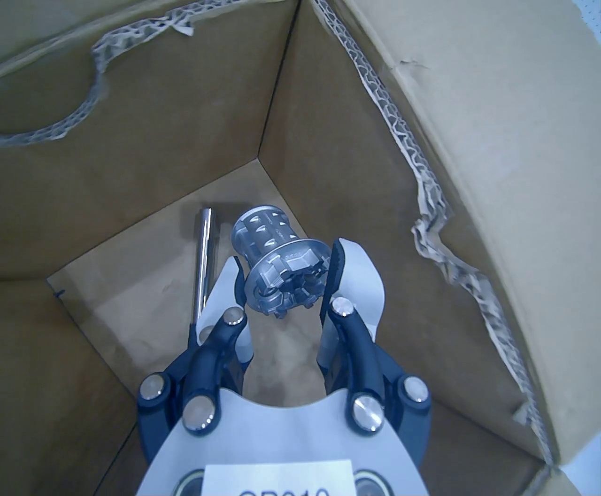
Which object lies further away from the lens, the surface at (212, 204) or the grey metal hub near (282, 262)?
the surface at (212, 204)

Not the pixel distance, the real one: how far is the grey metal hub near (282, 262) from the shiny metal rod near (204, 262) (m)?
approximately 0.113 metres

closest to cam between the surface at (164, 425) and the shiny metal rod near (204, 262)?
the surface at (164, 425)

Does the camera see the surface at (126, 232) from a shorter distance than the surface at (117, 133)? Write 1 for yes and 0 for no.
0

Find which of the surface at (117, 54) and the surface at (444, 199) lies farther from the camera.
the surface at (444, 199)

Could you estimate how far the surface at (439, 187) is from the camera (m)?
approximately 0.097 metres

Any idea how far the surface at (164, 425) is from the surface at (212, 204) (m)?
approximately 0.181 metres

